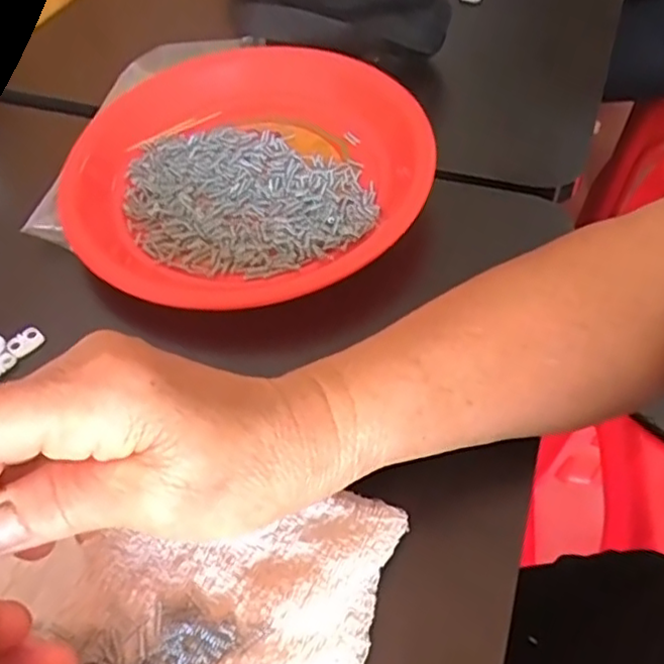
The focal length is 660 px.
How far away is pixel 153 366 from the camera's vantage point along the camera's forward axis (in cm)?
20.0

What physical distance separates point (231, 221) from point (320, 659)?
256 millimetres

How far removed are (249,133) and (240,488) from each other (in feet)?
1.014

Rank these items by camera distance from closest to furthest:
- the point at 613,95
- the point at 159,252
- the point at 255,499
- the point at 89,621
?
1. the point at 255,499
2. the point at 89,621
3. the point at 159,252
4. the point at 613,95

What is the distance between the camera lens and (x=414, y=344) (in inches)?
10.30

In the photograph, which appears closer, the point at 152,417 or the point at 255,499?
the point at 152,417

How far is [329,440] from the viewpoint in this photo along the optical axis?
23.1 cm

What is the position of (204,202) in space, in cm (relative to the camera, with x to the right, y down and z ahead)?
(-8.0, -8.2, 41.2)

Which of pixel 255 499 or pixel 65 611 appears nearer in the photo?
pixel 255 499

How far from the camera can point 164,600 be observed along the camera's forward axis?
0.843ft

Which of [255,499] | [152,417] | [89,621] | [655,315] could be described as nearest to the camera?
[152,417]

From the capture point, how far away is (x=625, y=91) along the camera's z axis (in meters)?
0.994

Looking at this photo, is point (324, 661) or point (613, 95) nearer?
point (324, 661)

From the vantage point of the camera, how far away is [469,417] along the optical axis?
0.864 feet

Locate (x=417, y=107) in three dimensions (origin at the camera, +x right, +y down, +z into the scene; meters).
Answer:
(0.055, -0.146, 0.425)

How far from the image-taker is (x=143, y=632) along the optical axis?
0.819 feet

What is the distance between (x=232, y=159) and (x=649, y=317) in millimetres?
273

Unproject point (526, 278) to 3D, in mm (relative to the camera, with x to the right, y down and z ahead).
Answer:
(85, -24, 288)

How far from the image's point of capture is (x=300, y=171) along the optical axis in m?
0.424

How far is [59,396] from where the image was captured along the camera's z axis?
19.1cm

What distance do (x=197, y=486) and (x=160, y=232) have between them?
24.1cm

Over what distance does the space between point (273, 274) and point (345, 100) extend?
0.503 feet

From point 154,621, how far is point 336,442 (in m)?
0.102
